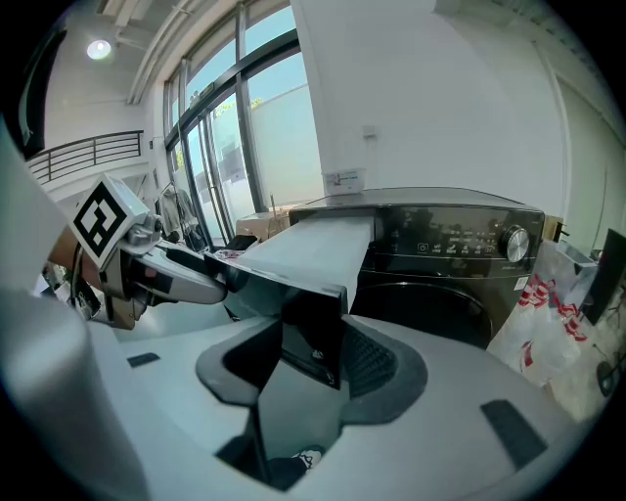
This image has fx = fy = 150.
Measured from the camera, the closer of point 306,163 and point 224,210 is point 306,163.
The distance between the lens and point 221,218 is 2.13 metres.
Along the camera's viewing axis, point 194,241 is 2.30 metres out.
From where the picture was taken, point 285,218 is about 1.27 metres away.
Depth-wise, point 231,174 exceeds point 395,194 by 1.37 metres.
